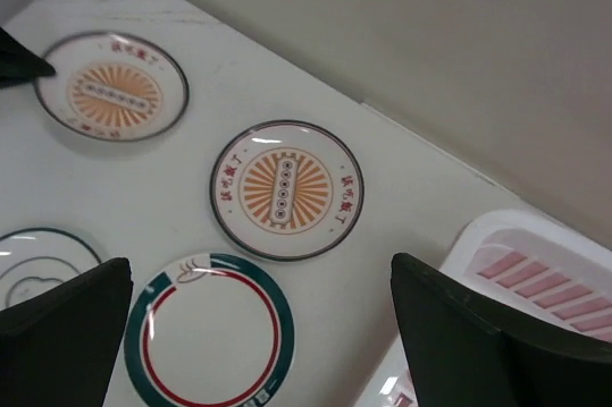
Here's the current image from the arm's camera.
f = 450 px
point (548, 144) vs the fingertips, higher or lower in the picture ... Higher
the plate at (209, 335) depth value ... 471 millimeters
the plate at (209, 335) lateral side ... Left
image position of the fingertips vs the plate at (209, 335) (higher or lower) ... Higher
